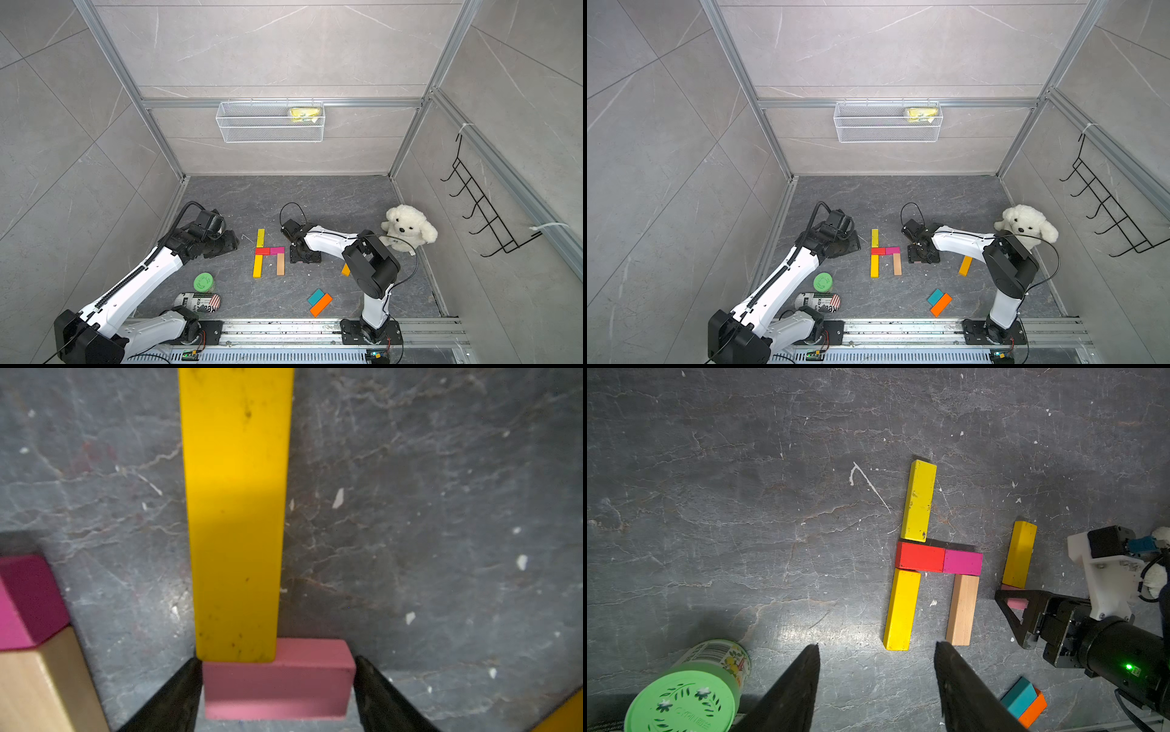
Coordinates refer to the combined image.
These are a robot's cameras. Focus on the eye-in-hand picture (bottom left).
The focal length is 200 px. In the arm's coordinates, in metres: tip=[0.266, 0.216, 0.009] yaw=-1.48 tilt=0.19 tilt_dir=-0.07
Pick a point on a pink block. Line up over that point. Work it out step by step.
Pink block: pixel (277, 685)
Where the gripper would land: (283, 666)
Offset right in the picture ~ -0.003 m
Offset up in the picture ~ 0.003 m
Picture right, in the arm's axes = (cos(yaw), sin(yaw)) = (cos(-1.48), sin(-1.48)) = (0.091, -0.996)
Picture up, in the arm's axes = (-sin(yaw), cos(yaw)) = (0.996, 0.091)
Move = offset right * picture right + offset up * picture up = -0.003 * (0.091, -0.996) + 0.003 * (0.996, 0.091) = (0.003, 0.003) m
Target = tip + move = (0.266, 0.216) + (0.003, 0.003) = (0.269, 0.219) m
Length of the move = sqrt(0.003**2 + 0.003**2) = 0.004 m
Lined up already (within 0.02 m)? 0.004 < 0.02, so yes
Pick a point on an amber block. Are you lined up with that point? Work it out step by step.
Amber block: pixel (235, 509)
Where the gripper would land: (283, 666)
Offset right in the picture ~ -0.016 m
Offset up in the picture ~ 0.069 m
Picture right, in the arm's axes = (cos(yaw), sin(yaw)) = (cos(-1.48), sin(-1.48)) = (0.091, -0.996)
Picture up, in the arm's axes = (-sin(yaw), cos(yaw)) = (0.996, 0.091)
Move = offset right * picture right + offset up * picture up = -0.016 * (0.091, -0.996) + 0.069 * (0.996, 0.091) = (0.067, 0.022) m
Target = tip + move = (0.266, 0.216) + (0.067, 0.022) = (0.333, 0.238) m
Length of the move = sqrt(0.067**2 + 0.022**2) = 0.071 m
Lined up (within 0.02 m)? 0.071 >= 0.02, so no
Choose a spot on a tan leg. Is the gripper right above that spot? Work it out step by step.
Tan leg: pixel (41, 689)
Where the gripper would land: (283, 666)
Offset right in the picture ~ -0.092 m
Offset up in the picture ~ 0.005 m, after correcting for the viewing angle (in raw pixels, the point is below the landing spot)
Picture right, in the arm's axes = (cos(yaw), sin(yaw)) = (cos(-1.48), sin(-1.48)) = (0.091, -0.996)
Picture up, in the arm's axes = (-sin(yaw), cos(yaw)) = (0.996, 0.091)
Move = offset right * picture right + offset up * picture up = -0.092 * (0.091, -0.996) + 0.005 * (0.996, 0.091) = (-0.003, 0.092) m
Target = tip + move = (0.266, 0.216) + (-0.003, 0.092) = (0.263, 0.308) m
Length of the move = sqrt((-0.003)**2 + 0.092**2) = 0.092 m
Lined up (within 0.02 m)? 0.092 >= 0.02, so no
